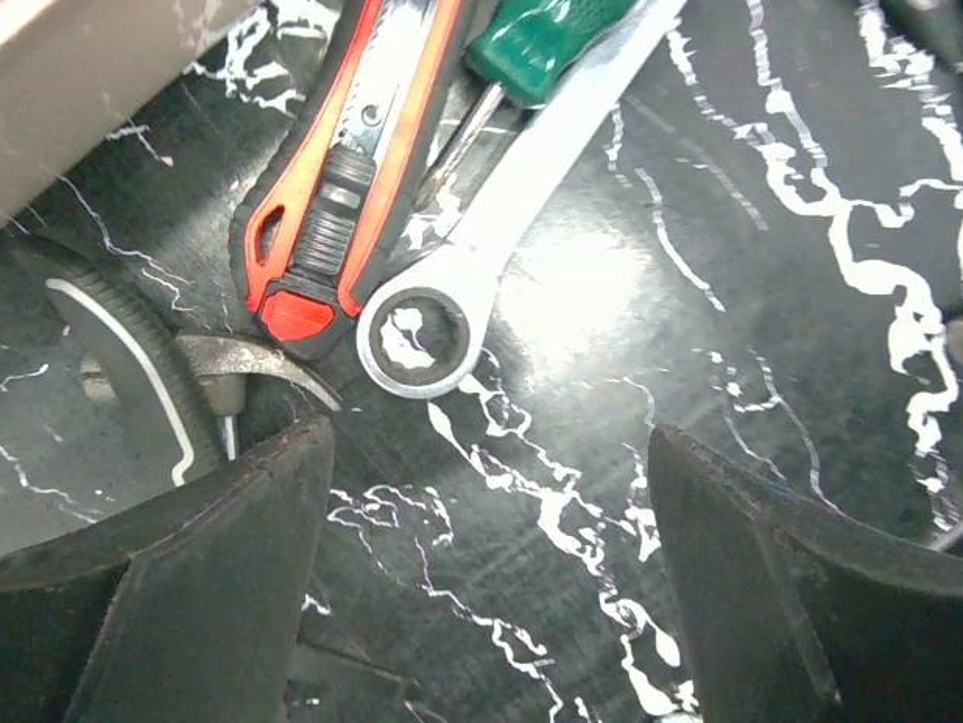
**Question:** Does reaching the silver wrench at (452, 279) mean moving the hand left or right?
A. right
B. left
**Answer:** B.

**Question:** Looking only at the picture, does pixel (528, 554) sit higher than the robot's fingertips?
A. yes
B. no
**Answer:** B.

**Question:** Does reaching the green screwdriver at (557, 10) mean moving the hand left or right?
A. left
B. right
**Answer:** B.

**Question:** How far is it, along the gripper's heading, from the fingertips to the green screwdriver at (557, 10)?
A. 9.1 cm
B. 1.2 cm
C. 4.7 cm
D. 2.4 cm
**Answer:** A.

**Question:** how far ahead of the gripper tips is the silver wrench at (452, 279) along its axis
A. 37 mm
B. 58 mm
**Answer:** B.

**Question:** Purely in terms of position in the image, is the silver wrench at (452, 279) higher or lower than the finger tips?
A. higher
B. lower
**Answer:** A.

